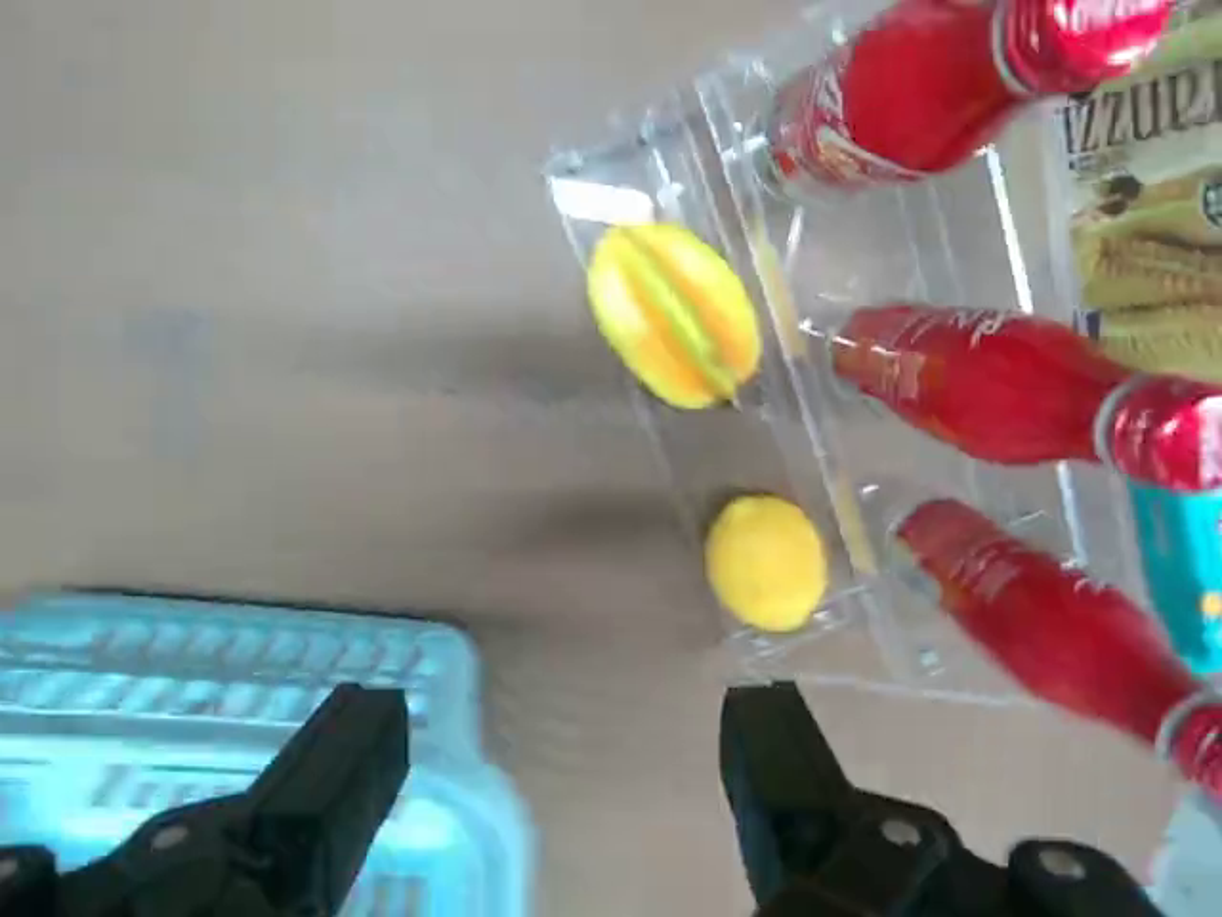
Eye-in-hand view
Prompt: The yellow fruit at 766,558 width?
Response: Close to 3 inches.

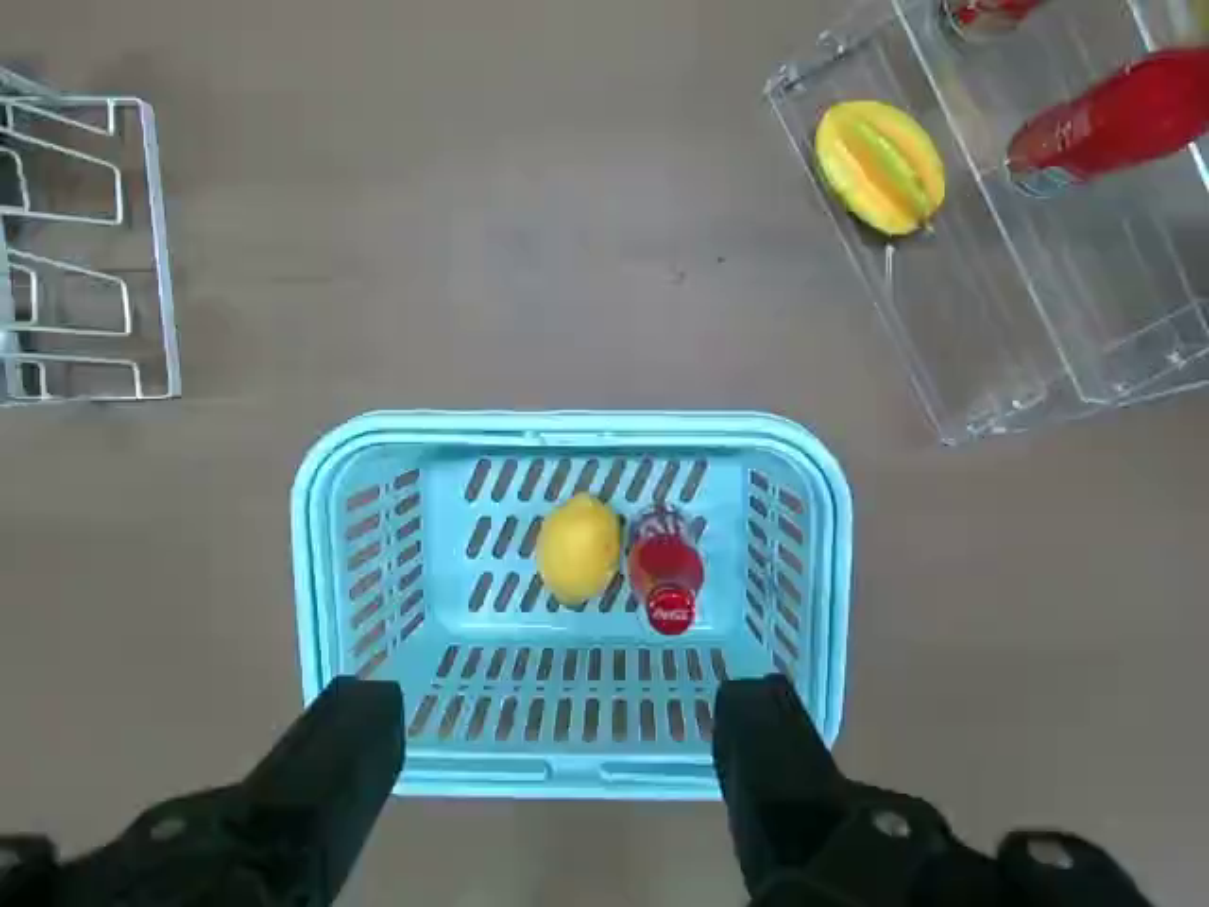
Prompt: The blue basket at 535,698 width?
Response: Close to 13 inches.

